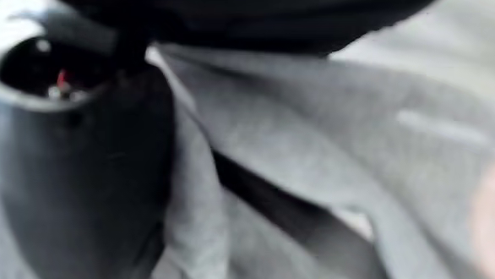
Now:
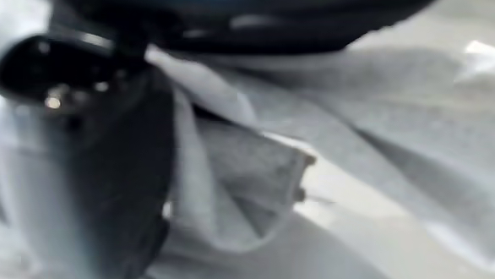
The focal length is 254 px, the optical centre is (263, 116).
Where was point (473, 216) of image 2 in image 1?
out of view
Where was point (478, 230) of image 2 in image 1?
out of view
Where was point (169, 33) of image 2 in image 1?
on the gripper
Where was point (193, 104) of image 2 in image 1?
moved
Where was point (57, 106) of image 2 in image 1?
moved
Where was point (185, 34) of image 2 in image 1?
on the gripper
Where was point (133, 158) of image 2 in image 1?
on the gripper
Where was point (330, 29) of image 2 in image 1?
on the gripper
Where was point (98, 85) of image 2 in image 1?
on the gripper
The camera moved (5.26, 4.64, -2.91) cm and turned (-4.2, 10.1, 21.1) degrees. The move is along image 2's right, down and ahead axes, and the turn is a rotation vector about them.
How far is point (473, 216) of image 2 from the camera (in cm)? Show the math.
Same point in image 1: out of view, so can't triangulate
Depth ~ 8.8 cm
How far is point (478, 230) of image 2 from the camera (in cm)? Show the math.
Same point in image 1: out of view, so can't triangulate
Depth ~ 8.8 cm
